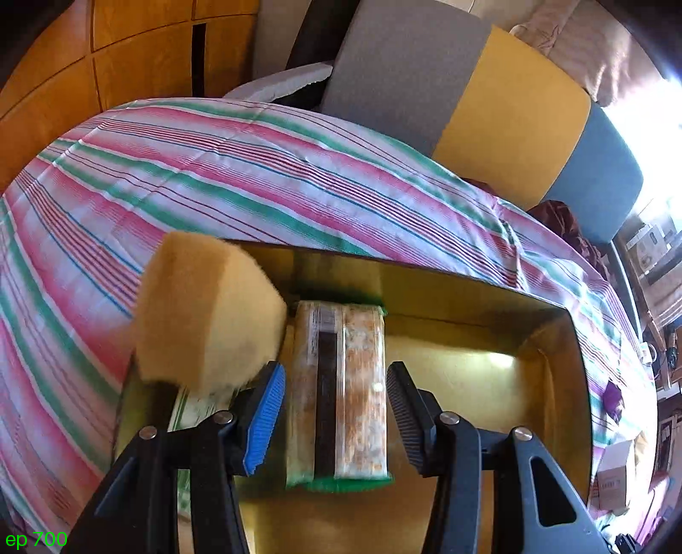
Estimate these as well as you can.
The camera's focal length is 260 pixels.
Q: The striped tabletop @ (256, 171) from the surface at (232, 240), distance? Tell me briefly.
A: They're about 14.1 cm apart.
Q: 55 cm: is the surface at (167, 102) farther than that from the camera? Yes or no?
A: no
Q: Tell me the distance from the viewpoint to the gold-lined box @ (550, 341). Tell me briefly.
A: Approximately 16.4 cm.
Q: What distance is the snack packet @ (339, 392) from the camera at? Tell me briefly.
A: The camera is 12.5 cm from the snack packet @ (339, 392).
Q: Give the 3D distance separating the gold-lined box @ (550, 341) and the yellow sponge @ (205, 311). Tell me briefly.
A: They're about 24.1 cm apart.
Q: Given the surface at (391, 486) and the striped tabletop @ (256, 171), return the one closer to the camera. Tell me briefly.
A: It's the surface at (391, 486).
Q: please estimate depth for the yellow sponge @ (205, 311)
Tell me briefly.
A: It's 7.3 cm away.
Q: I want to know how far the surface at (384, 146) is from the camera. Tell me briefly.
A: About 27.1 cm.
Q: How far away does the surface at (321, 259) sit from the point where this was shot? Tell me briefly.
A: Approximately 12.8 cm.
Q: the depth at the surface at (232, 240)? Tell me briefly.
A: Roughly 12.0 cm.
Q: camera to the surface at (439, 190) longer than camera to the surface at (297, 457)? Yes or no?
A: yes
